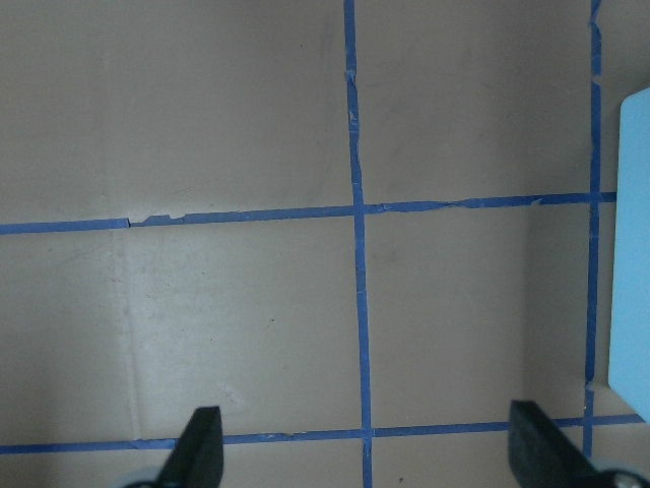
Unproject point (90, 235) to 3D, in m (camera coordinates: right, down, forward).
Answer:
(-0.239, -0.010, 0.477)

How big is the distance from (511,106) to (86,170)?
0.422 meters

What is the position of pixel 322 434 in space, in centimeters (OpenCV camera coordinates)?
(-0.4, 20.6, 51.4)

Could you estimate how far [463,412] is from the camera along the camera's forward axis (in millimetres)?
509

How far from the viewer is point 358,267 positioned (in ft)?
1.588

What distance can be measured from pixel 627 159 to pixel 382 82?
0.809 feet

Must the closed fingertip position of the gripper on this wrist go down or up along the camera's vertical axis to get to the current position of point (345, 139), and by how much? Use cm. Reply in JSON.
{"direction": "up", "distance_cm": 16.2}

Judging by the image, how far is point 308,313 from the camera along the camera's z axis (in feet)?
1.614

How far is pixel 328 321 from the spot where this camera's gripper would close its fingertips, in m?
0.334

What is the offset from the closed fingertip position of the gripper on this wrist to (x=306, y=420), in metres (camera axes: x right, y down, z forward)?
(-0.034, 0.131, 0.350)

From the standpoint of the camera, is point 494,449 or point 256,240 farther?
point 494,449

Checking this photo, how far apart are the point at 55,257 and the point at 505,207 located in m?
0.460

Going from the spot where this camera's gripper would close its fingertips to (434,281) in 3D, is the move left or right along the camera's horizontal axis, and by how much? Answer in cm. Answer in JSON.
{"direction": "right", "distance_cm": 9.9}

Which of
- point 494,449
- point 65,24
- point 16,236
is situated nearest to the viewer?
point 65,24

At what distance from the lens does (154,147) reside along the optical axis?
0.464m

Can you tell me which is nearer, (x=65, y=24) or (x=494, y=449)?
(x=65, y=24)

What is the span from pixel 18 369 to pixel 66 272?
0.395 ft

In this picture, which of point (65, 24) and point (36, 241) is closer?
point (65, 24)

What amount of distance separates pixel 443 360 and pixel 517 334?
0.082 meters

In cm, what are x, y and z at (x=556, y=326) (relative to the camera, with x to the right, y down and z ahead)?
(24.1, 8.5, 49.4)

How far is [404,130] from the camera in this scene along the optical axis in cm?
46.2

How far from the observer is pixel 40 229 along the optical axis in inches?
18.76

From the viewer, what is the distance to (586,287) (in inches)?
19.18

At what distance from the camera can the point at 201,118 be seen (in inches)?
18.09

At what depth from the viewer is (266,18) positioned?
1.459ft

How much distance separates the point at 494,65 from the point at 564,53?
6.8 cm

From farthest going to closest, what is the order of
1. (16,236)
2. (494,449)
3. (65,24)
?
(494,449), (16,236), (65,24)
